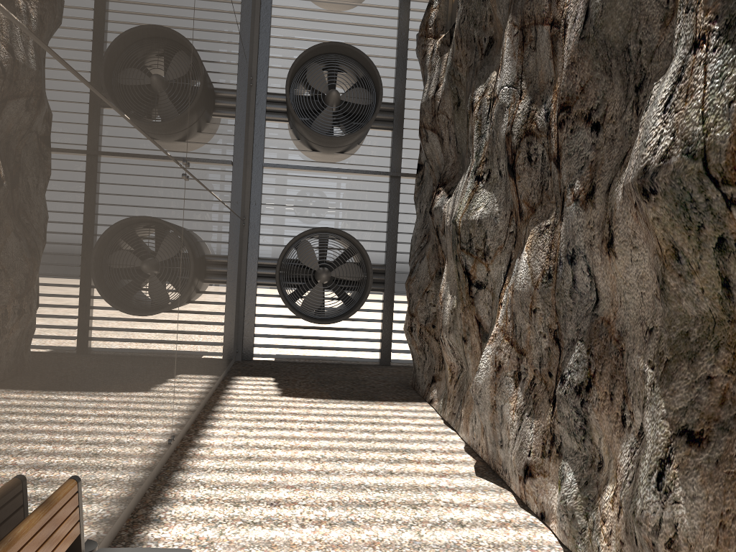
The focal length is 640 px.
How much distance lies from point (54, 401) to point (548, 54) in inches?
166

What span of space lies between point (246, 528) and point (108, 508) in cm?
94

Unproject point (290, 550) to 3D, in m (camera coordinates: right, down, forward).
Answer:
(-0.47, 1.68, 3.92)

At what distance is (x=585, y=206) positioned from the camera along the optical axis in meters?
4.10

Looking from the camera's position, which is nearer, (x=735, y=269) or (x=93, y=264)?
(x=735, y=269)

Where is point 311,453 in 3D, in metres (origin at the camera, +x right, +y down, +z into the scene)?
(-0.53, 1.67, 5.98)

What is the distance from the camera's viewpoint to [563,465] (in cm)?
435

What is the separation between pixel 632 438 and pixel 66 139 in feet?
10.7

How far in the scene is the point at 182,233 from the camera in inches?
219

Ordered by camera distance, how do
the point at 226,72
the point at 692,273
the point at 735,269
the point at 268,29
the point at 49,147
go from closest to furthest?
1. the point at 49,147
2. the point at 735,269
3. the point at 692,273
4. the point at 226,72
5. the point at 268,29

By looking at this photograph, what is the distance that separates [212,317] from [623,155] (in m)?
5.43

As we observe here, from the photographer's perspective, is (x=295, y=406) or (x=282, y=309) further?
(x=282, y=309)

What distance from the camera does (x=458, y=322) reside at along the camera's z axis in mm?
7005

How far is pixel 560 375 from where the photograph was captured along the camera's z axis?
4.56 meters

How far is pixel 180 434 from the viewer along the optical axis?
6.16 meters

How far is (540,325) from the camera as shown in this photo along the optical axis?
4.85m

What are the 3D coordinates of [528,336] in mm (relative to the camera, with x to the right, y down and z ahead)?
(1274, 476, 5054)

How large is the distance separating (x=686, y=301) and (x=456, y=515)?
2.42 metres

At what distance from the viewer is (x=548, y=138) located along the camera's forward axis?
4.96m

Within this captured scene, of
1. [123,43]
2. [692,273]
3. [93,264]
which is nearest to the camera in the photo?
[692,273]

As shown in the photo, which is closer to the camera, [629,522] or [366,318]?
[629,522]

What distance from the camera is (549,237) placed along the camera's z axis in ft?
15.9

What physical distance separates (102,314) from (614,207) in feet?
9.61
